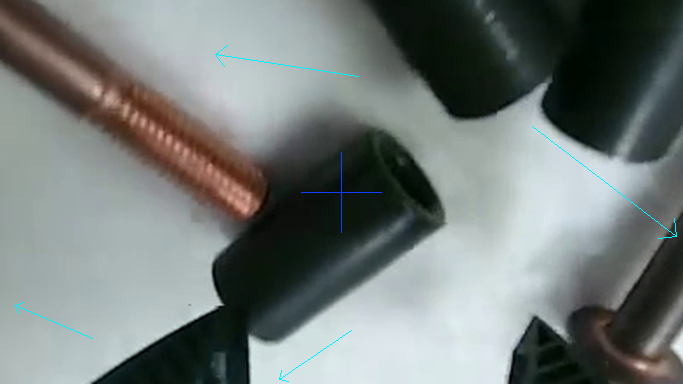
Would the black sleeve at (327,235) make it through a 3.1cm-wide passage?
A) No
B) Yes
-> B
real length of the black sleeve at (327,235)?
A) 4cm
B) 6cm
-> A
